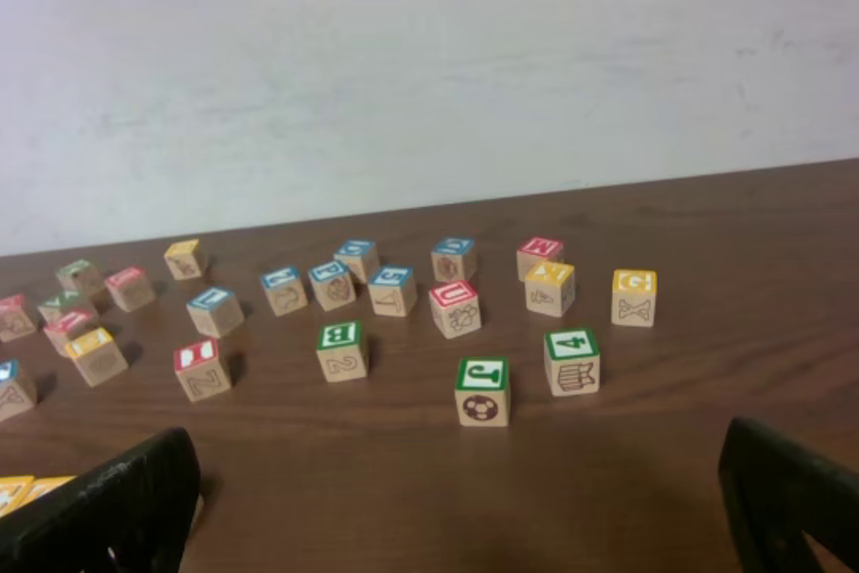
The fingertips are 16.6 cm off the work surface.
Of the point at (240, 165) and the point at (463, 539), the point at (240, 165) is higher.
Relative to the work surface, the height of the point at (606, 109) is 8.8 cm.
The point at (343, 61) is 17.4 cm above the work surface.
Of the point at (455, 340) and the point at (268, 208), the point at (268, 208) is higher.
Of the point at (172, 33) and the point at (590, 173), the point at (172, 33) is higher.
